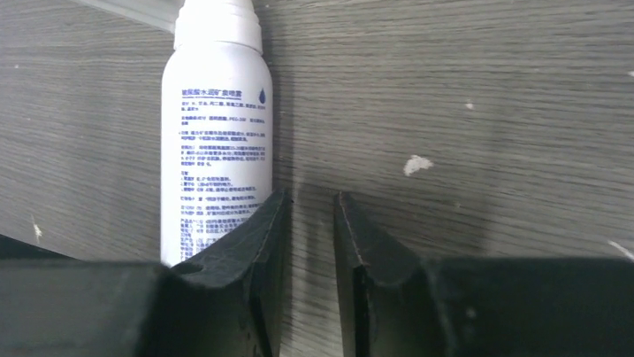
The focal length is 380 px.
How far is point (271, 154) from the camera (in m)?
0.15
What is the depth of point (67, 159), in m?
0.25
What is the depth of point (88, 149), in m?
0.24
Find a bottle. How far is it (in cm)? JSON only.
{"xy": [217, 88], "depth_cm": 13.5}
